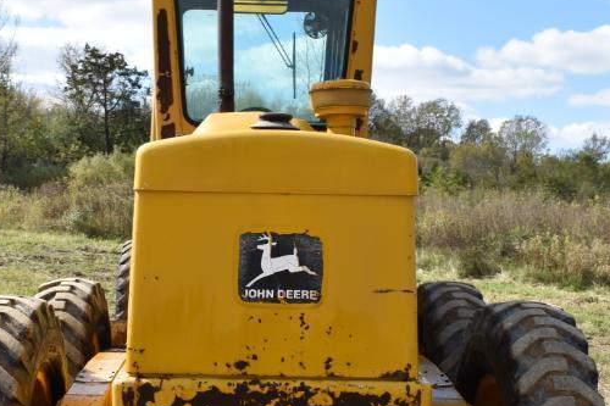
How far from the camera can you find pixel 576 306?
11.4m

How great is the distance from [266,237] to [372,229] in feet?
1.19

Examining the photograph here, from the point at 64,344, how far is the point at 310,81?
1881mm

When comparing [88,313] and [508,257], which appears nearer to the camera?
[88,313]

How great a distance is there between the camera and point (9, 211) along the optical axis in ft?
72.1

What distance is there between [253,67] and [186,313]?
2.02 meters

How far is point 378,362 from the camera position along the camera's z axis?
2.97m

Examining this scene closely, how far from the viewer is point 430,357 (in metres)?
4.71

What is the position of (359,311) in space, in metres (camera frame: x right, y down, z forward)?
(0.18, 0.37, 2.98)

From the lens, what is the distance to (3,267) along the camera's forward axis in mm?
13137

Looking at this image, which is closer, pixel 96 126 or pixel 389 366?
pixel 389 366

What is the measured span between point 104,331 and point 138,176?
2.10 m

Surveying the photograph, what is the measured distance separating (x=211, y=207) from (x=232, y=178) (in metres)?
0.12

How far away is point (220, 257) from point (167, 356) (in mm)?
377

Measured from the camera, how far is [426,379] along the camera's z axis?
11.1ft

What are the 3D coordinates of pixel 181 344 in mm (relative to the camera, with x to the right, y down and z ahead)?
(-417, 476, 2928)

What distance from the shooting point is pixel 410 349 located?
300cm

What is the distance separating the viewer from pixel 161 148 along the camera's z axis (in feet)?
9.72

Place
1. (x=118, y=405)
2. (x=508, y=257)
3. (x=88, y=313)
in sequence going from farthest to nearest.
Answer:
(x=508, y=257) → (x=88, y=313) → (x=118, y=405)

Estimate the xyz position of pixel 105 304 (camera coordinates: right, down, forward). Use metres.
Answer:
(-1.14, 0.58, 4.97)

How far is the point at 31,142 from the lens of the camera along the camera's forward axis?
41.0 meters

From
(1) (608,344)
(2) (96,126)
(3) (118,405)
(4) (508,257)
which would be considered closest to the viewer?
(3) (118,405)
